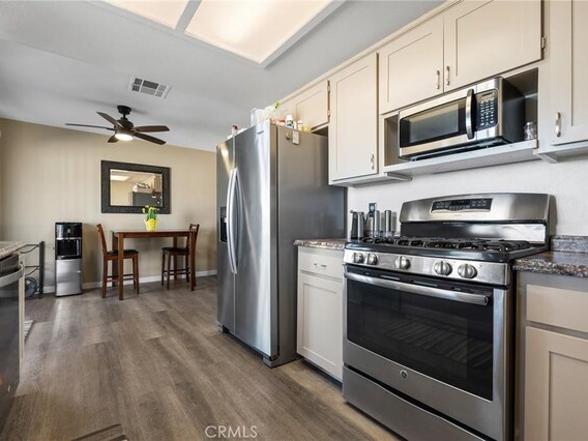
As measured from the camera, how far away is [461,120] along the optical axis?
5.30ft

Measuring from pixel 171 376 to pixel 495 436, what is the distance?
1821 millimetres

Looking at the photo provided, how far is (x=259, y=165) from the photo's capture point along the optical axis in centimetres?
223

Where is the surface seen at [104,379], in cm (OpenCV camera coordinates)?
(-127, 106, 192)

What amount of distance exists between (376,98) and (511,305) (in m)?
1.50

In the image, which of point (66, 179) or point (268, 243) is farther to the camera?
point (66, 179)

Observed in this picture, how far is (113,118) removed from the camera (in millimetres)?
3446

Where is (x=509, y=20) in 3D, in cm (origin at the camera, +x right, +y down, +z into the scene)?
(104, -97, 147)

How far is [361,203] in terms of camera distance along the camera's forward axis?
2.49 m

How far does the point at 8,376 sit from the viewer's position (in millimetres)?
1466

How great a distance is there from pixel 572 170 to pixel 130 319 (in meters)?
3.75

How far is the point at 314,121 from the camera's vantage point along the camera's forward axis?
2.60 metres

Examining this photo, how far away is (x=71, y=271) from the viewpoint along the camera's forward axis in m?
4.01

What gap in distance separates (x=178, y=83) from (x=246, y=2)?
107cm

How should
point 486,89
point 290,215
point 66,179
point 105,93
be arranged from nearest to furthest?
point 486,89 → point 290,215 → point 105,93 → point 66,179

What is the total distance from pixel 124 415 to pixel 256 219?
1416 millimetres

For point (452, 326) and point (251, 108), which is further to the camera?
point (251, 108)

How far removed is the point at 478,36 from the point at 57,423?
2976 millimetres

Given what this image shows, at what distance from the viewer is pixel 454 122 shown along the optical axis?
1.65 m

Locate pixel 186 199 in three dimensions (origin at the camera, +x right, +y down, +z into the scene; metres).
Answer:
(-2.01, -0.40, 5.45)

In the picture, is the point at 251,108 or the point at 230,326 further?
the point at 251,108

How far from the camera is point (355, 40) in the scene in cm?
204

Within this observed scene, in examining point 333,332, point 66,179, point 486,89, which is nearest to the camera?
point 486,89
